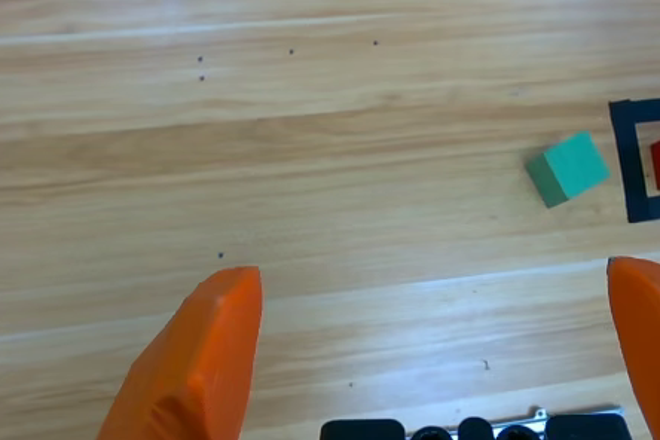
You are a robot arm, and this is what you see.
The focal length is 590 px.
<question>The teal-green cube seen at 571,168 would end up on which side, left or right, if the picture were turned through 180°?
(1) right (2) left</question>
<answer>(2)</answer>
<question>If the teal-green cube seen at 571,168 slid sideways at a constant speed, which way, right or left, would get it out of the photo later?
(1) right (2) left</question>
<answer>(2)</answer>
